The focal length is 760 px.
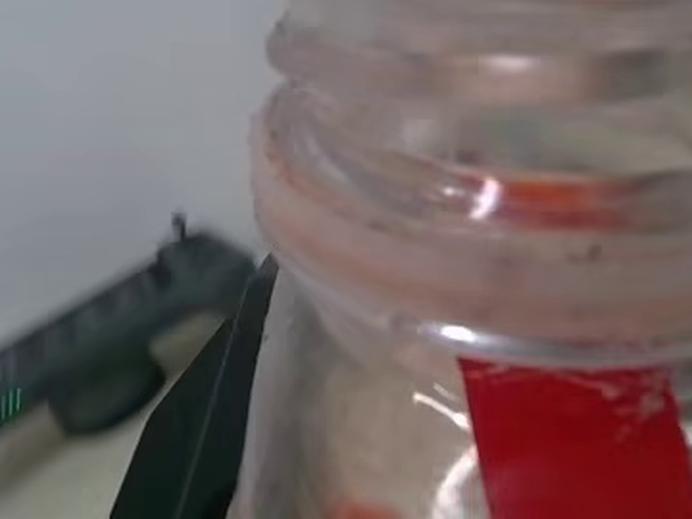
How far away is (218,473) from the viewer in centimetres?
6.8

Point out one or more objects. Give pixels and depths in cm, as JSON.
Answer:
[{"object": "dark controller", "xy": [54, 364], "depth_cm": 46.9}]

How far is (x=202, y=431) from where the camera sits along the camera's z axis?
0.071 meters

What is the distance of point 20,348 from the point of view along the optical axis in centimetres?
50.8

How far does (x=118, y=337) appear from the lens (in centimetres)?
46.4
